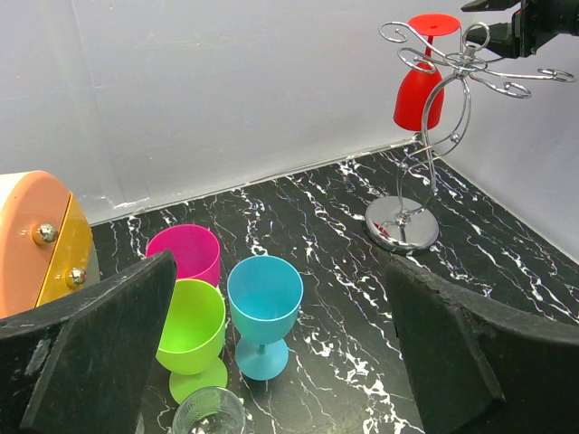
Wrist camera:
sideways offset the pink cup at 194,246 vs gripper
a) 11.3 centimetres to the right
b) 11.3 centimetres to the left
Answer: b)
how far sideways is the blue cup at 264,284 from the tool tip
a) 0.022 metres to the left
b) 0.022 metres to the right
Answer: a)
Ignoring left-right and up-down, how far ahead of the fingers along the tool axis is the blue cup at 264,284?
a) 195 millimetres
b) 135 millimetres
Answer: b)
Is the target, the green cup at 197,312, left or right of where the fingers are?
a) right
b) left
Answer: b)
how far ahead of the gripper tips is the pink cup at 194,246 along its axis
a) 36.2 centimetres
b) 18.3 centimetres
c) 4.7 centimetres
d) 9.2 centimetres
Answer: b)
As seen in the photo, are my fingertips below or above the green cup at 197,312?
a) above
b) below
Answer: a)
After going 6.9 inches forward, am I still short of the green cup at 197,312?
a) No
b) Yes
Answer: a)
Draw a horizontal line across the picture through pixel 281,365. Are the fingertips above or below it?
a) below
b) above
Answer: b)
